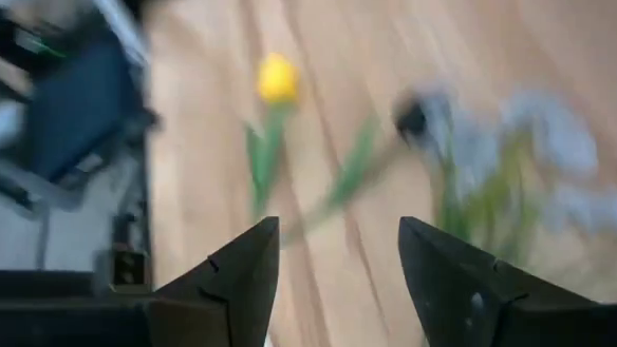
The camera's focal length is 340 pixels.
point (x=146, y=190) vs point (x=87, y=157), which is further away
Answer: point (x=87, y=157)
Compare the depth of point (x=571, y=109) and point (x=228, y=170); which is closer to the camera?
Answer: point (x=571, y=109)
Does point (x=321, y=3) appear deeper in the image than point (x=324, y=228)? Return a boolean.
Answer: true
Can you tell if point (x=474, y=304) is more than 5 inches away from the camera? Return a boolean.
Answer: false
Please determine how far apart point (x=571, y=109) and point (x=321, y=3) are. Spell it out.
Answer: ten inches
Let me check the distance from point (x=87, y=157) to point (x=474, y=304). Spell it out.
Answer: forty-seven inches
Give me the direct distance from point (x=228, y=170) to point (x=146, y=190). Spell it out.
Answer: five inches
